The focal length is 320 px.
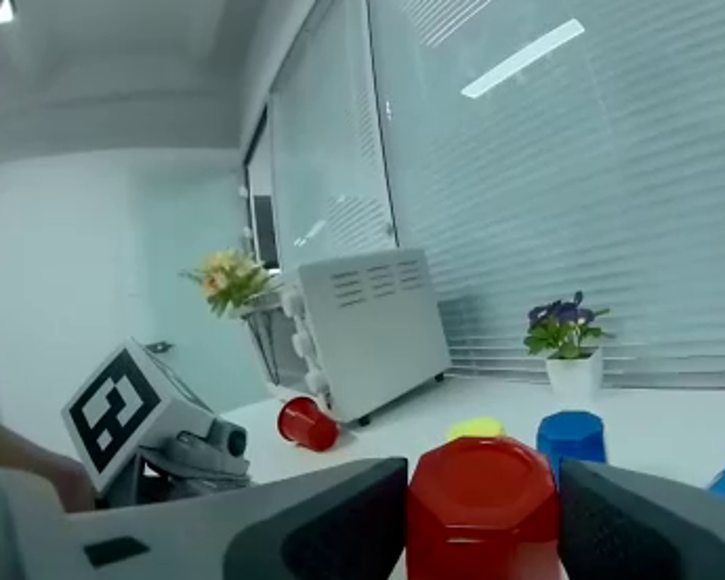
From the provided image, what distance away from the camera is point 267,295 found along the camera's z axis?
1.803 feet

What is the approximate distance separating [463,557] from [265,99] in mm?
2271

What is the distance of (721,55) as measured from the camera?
172 mm

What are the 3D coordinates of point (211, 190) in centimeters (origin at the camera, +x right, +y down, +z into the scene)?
(-121.1, -76.1, 253.1)

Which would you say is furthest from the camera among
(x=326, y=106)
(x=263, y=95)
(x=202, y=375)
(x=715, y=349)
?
(x=202, y=375)

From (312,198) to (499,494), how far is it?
1.34 m

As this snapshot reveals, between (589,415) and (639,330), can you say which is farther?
(639,330)

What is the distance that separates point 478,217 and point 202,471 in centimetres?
57.3

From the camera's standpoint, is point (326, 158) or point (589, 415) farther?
point (326, 158)

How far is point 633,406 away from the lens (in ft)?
0.91

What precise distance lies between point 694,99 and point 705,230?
180 millimetres

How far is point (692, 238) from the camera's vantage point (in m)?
0.25

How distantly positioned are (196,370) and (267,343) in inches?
76.59

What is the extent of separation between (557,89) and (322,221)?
95.7 centimetres

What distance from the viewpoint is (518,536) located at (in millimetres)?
65

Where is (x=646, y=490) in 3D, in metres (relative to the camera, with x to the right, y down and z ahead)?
(0.062, 0.049, 0.046)

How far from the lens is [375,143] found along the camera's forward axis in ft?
2.76

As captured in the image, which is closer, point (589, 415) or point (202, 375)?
point (589, 415)

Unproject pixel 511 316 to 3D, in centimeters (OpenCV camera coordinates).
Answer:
(27.2, 4.9, 53.9)

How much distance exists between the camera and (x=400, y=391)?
541mm

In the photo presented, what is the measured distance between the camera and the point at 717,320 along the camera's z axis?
0.754ft

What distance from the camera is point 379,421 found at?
50.5 cm

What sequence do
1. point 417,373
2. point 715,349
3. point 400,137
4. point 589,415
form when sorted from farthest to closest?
point 400,137 > point 417,373 > point 715,349 > point 589,415
